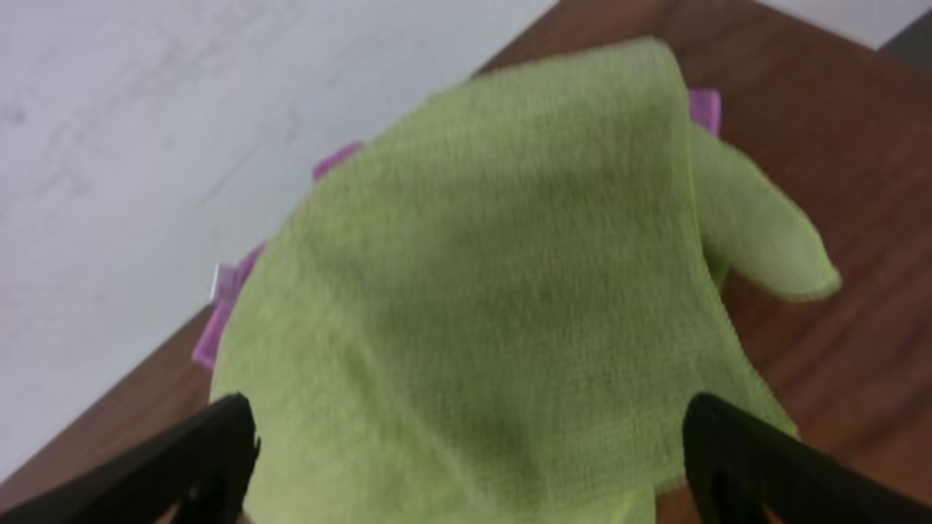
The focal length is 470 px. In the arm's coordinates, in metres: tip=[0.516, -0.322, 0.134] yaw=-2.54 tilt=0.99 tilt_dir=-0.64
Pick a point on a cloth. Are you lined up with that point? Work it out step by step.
Cloth: pixel (481, 336)
Spot straight below the gripper: (567, 463)
Gap right in the picture ≈ -0.021 m
Gap up in the picture ≈ 0.041 m
Picture right, in the arm's axes = (cos(yaw), sin(yaw)) = (cos(-2.54), sin(-2.54)) = (-0.824, -0.566)
Picture up, in the arm's axes = (-sin(yaw), cos(yaw)) = (0.566, -0.824)
Move = gap right * picture right + gap up * picture up = -0.021 * (-0.824, -0.566) + 0.041 * (0.566, -0.824) = (0.041, -0.022) m
New position = tip + move = (0.516, -0.322) + (0.041, -0.022) = (0.557, -0.344) m
Length of the move = sqrt(0.041^2 + (-0.022)^2) = 0.047 m
Lined up (within 0.02 m)? 0.047 >= 0.02, so no
